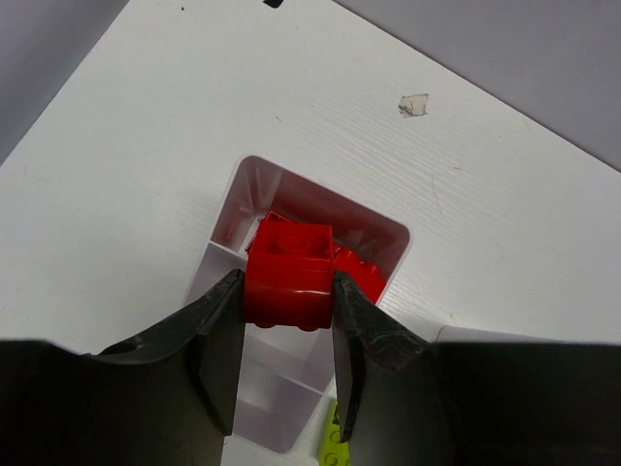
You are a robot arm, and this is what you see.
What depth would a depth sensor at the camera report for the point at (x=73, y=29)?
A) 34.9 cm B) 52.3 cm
A)

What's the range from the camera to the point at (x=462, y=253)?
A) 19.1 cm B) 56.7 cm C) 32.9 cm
C)

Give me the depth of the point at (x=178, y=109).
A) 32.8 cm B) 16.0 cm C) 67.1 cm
A)

